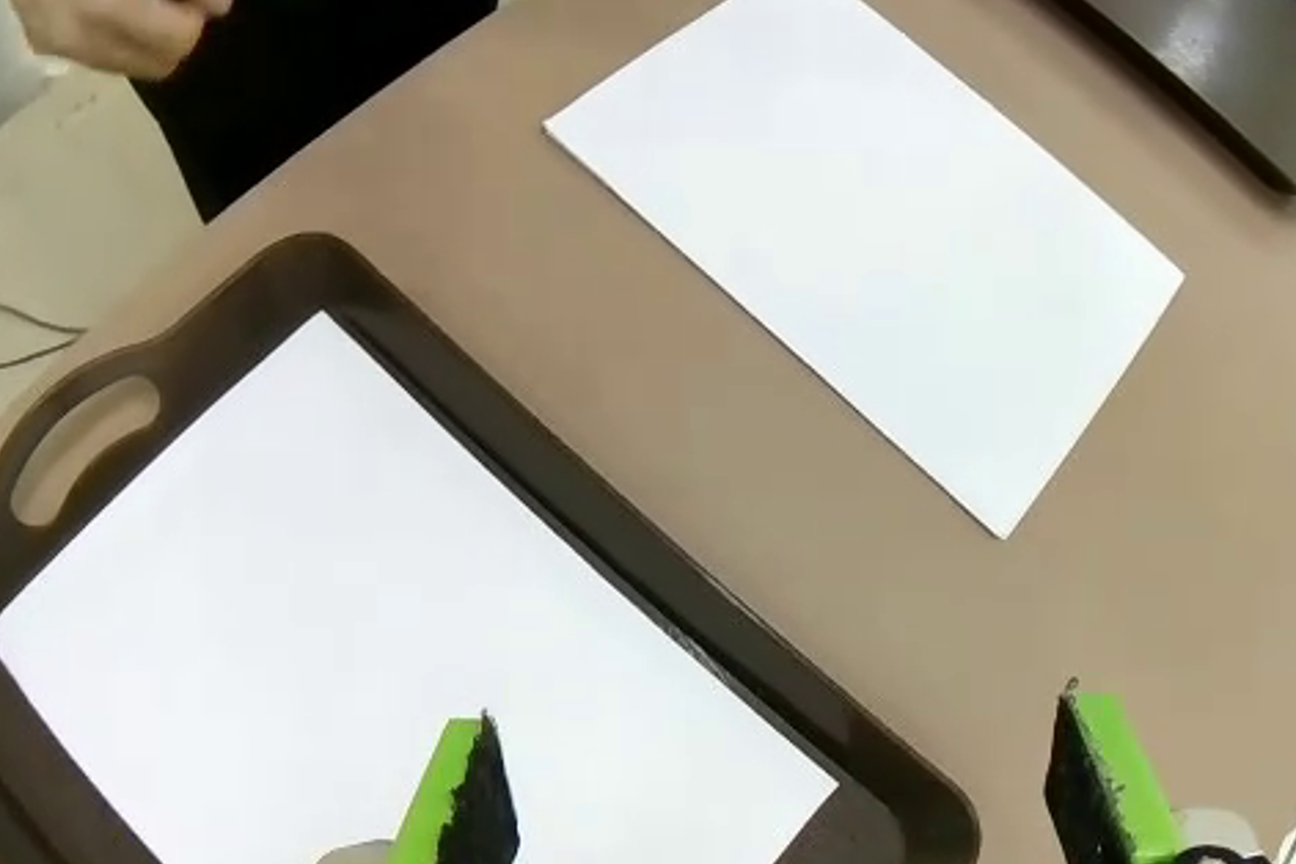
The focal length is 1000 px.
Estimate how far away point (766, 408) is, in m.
0.446
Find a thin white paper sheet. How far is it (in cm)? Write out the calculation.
Location: (884, 221)
Endpoints: (674, 34), (1096, 409)
Size in the image = sqrt((1096 - 674)**2 + (409 - 34)**2) = 565 px
Physical size ~ 29.9 cm
Depth = focal length * physical size / size in the image = 1000 * 29.9 / 565 = 52.9 cm
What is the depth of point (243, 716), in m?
0.345
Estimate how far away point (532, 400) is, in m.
0.423
